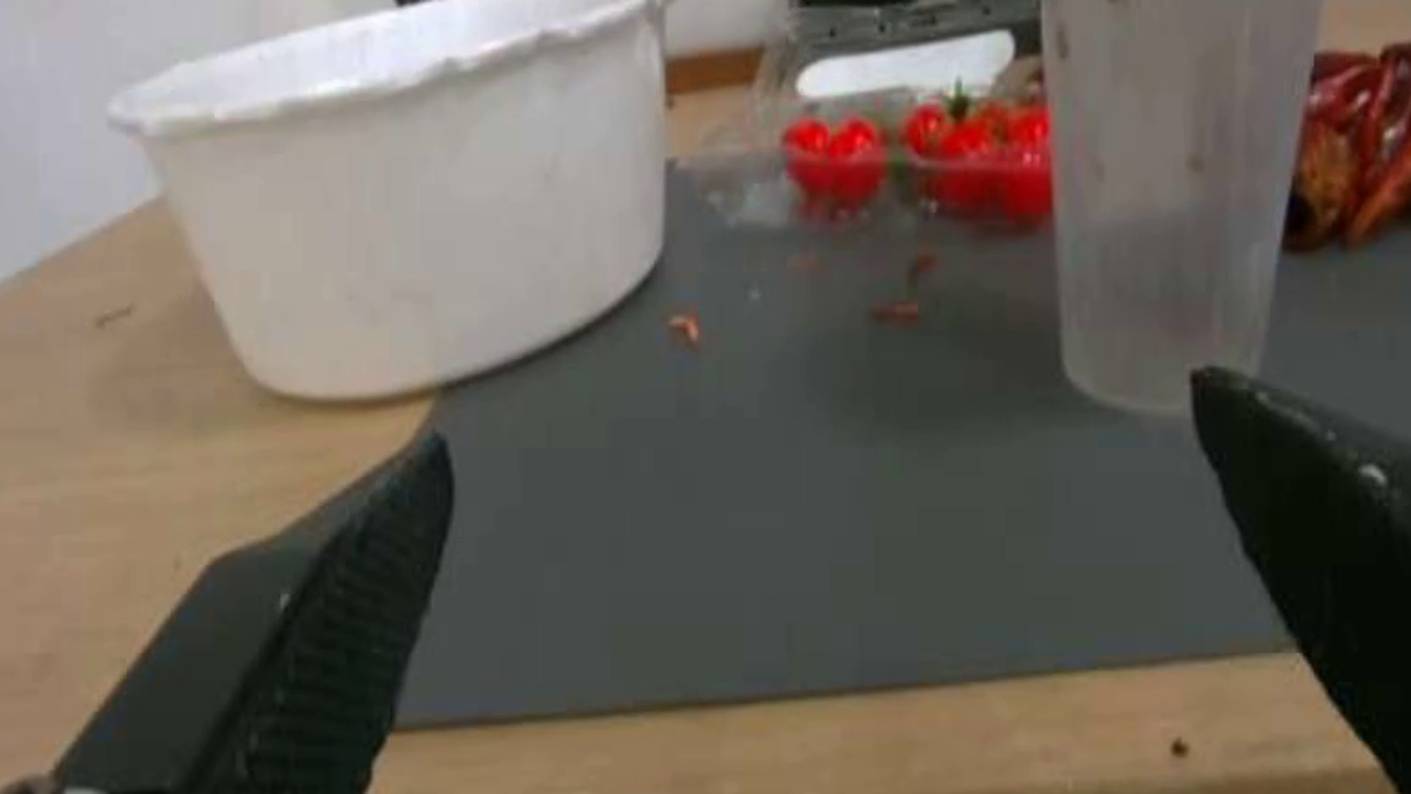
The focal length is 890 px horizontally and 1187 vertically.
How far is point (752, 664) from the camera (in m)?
0.211
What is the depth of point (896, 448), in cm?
27.3
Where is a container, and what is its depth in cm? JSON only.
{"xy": [415, 191], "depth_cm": 30.8}
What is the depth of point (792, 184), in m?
0.423
